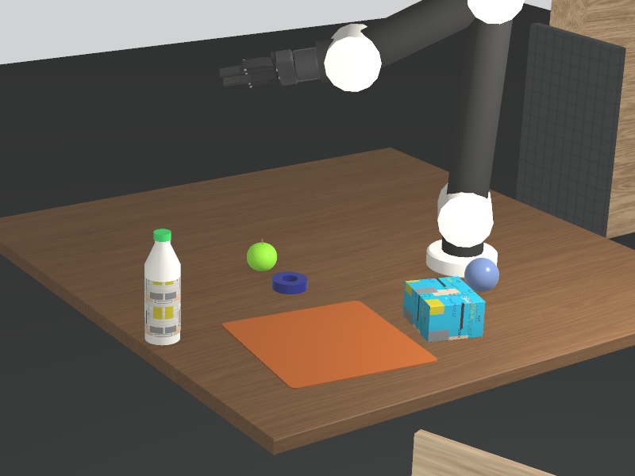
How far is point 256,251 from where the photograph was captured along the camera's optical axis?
2.995m

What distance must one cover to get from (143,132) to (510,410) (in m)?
2.647

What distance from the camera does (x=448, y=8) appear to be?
287.6cm

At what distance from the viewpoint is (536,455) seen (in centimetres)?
370.3

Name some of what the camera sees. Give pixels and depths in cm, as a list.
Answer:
- ball [481,274]: 292.1 cm
- box [444,309]: 271.4 cm

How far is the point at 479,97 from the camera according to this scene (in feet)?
9.585

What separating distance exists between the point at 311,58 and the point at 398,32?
0.177 metres

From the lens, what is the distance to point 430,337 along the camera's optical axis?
2.726 meters

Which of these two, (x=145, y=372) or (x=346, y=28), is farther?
(x=145, y=372)

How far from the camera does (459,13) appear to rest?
9.431 ft

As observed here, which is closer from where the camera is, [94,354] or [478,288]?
[478,288]

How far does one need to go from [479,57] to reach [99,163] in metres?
3.047

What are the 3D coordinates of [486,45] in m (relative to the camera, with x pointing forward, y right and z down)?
(2.886, 0.318, -0.362)

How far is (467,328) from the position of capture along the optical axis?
9.004 feet

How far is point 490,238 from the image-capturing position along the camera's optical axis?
3.244 m

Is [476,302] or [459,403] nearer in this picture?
[476,302]

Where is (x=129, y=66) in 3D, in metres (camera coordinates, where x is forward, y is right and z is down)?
(7.129, -0.871, -0.798)

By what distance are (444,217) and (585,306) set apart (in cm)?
32.2
